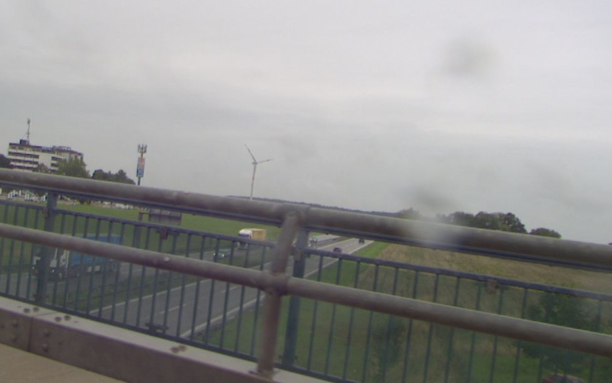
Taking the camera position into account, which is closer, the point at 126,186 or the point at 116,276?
the point at 126,186

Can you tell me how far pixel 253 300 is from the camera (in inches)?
202

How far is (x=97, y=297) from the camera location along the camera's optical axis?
5.57 metres

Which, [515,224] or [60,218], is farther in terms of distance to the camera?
[60,218]

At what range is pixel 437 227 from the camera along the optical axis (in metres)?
2.29

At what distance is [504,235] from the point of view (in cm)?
225

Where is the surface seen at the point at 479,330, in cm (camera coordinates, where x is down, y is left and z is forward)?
(86, -109, 458)

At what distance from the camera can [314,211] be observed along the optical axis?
7.98 feet

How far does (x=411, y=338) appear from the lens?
4.68 m

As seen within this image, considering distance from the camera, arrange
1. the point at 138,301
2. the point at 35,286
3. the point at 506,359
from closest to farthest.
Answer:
the point at 506,359 < the point at 138,301 < the point at 35,286

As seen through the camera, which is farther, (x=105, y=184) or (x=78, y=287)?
(x=78, y=287)

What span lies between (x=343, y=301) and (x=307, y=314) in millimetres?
305

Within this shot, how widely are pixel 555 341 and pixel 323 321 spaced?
147 cm

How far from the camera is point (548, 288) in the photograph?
4540 centimetres

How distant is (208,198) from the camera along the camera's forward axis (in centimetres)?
278

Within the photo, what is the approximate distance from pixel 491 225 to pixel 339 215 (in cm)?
50

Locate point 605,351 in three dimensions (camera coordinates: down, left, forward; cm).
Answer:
(91, -173, 430)

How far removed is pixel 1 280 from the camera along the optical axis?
599 cm

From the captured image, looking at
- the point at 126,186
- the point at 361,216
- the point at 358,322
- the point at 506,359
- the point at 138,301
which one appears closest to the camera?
the point at 361,216

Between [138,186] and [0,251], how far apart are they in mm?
4096

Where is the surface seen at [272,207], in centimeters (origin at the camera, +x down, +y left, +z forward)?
(6, 13, 250)

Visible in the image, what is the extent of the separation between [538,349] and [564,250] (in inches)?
99.1

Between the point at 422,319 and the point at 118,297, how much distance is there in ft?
8.25
